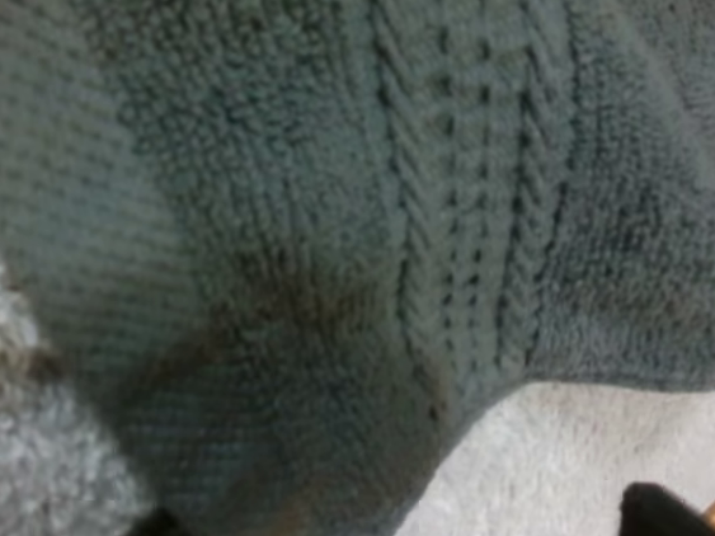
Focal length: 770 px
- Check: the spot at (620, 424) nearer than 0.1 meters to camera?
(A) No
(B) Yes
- A
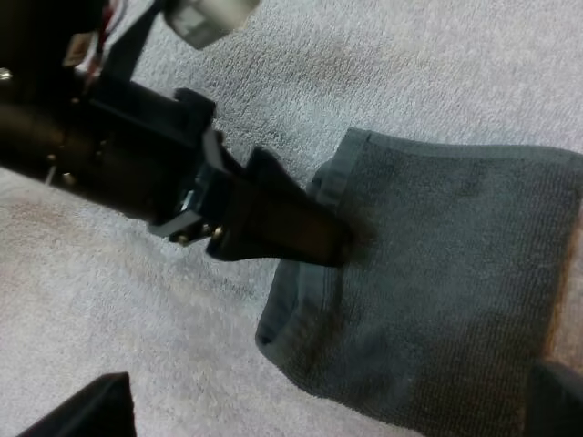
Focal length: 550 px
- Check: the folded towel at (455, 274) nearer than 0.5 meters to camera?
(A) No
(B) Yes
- B
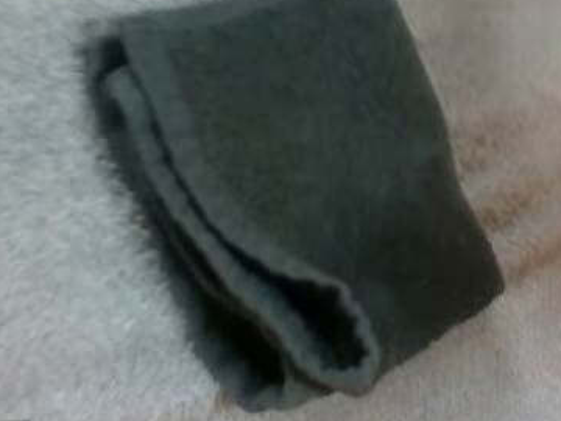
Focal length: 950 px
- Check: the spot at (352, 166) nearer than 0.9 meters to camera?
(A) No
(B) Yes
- B
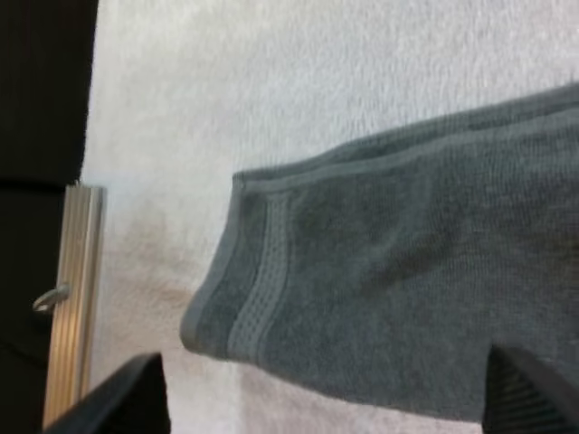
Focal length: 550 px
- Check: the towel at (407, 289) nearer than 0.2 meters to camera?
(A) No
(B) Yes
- A
